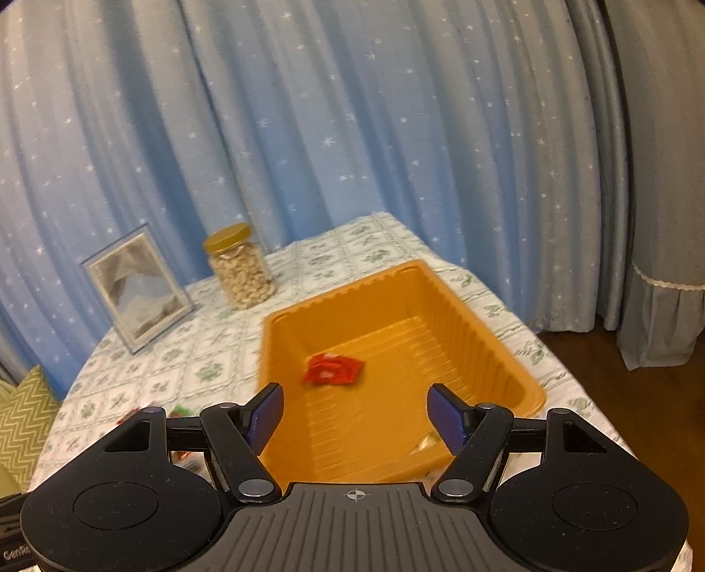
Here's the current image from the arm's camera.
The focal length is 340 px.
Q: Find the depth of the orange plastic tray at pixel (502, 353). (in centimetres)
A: 24 centimetres
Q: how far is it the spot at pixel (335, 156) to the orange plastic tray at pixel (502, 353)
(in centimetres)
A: 71 centimetres
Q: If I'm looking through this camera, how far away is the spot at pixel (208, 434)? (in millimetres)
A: 74 millimetres
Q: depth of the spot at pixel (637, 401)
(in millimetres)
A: 848 millimetres
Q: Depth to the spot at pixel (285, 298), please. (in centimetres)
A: 59 centimetres
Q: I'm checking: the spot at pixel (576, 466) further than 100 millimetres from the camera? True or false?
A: false
